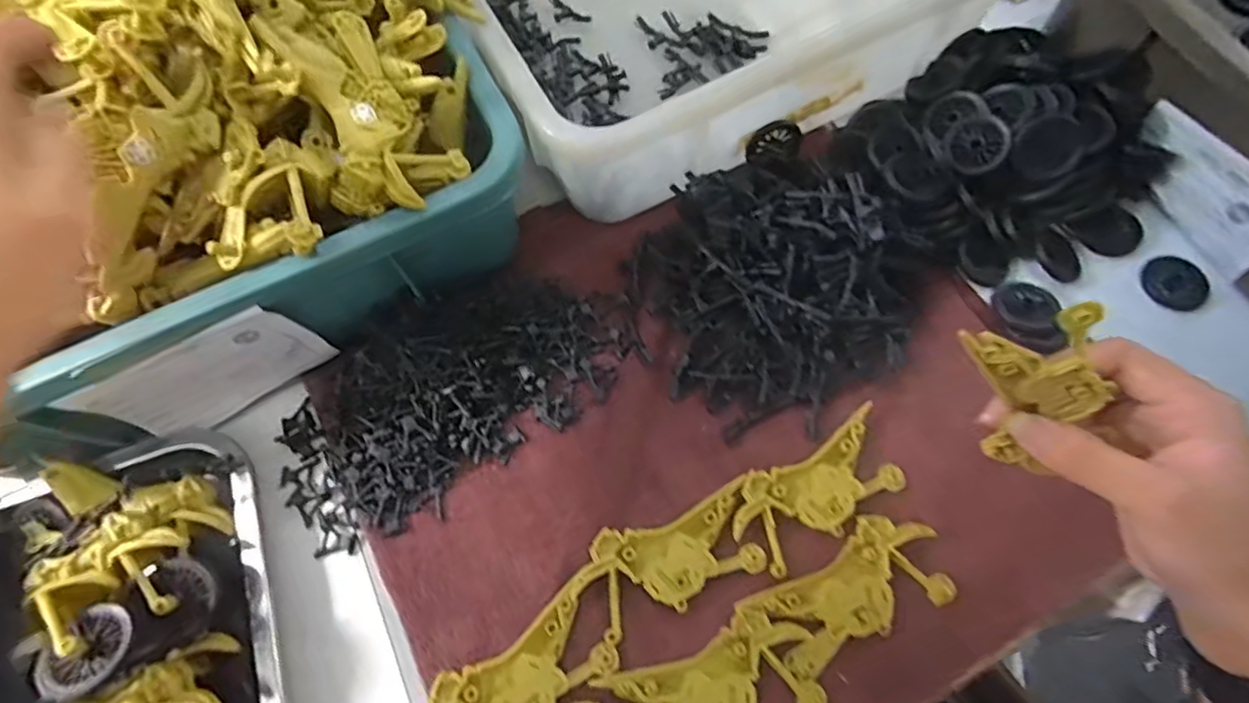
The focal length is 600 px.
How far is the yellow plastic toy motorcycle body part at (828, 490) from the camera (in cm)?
32.8
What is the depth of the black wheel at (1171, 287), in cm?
37.9
